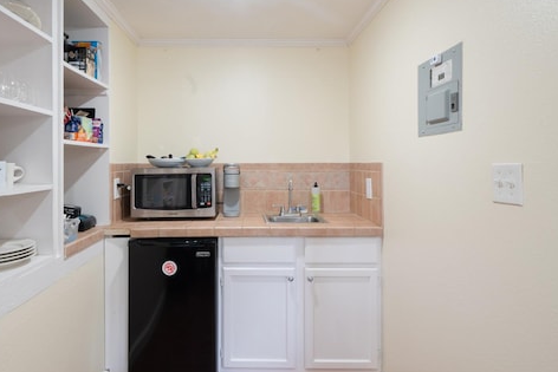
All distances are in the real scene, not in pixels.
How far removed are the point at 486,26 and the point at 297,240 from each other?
4.49ft

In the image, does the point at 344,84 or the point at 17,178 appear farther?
the point at 344,84

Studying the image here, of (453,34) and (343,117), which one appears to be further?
(343,117)

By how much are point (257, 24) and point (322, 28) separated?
1.53 ft

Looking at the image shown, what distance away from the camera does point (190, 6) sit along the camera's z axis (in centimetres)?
187

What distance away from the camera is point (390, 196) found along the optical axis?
190 centimetres

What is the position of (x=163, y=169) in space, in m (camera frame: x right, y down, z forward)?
(-0.75, -0.11, 2.08)

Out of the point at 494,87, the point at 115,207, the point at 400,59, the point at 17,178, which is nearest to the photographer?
the point at 494,87

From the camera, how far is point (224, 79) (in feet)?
8.14

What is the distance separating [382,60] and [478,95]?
0.90m

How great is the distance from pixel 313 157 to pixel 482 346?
5.46ft

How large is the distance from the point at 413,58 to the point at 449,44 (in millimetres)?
302

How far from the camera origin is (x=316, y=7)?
1951 mm

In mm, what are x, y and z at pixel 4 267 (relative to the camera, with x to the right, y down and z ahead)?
(-1043, 308, 1189)

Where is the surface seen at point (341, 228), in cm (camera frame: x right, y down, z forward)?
(35, 24, 201)

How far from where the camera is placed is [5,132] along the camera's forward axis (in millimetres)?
1328

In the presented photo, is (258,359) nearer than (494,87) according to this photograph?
No

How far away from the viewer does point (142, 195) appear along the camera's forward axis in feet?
6.79

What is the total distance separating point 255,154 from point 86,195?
1218 mm

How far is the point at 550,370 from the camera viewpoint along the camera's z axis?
0.95 metres

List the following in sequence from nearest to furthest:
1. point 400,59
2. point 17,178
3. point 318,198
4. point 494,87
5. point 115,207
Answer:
point 494,87 → point 17,178 → point 400,59 → point 115,207 → point 318,198

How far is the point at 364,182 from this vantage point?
89.5 inches

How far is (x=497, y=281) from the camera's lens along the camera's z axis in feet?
3.64
